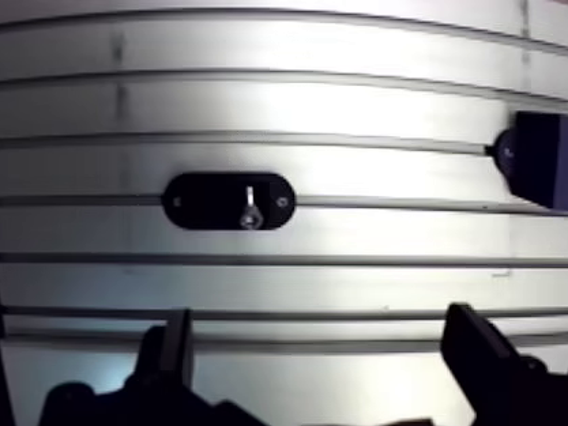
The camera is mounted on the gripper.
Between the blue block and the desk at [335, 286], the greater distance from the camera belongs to the desk.
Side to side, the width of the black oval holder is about 4.6 centimetres.
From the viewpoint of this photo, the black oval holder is 40.3 centimetres away.
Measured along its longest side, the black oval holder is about 10.6 centimetres.
